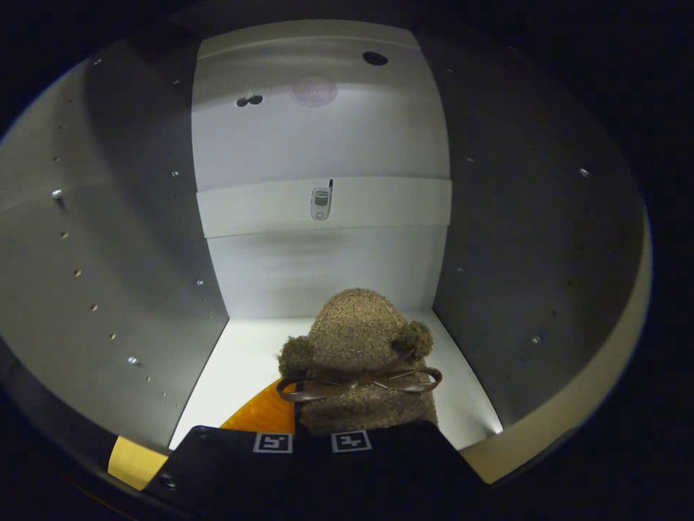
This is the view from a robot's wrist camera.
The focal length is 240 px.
In this photo, of the white shoe cabinet at (321, 275) and the spot at pixel (306, 131), the more distant one is the white shoe cabinet at (321, 275).
In this image, the depth of the spot at pixel (254, 143) is roughly 24.3 cm.
The distance from the camera to the spot at pixel (502, 318) is 19.7 cm.
Looking at the spot at pixel (405, 296) and the spot at pixel (293, 230), what sits nearer the lens is the spot at pixel (293, 230).
